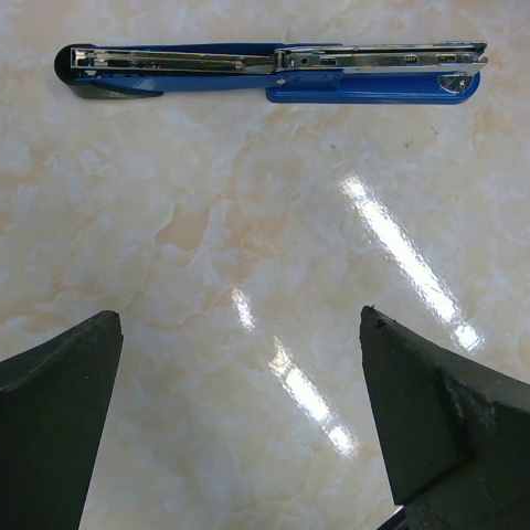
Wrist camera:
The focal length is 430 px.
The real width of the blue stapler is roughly four centimetres.
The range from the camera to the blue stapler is twenty-nine centimetres.
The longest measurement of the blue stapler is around twenty-eight centimetres.
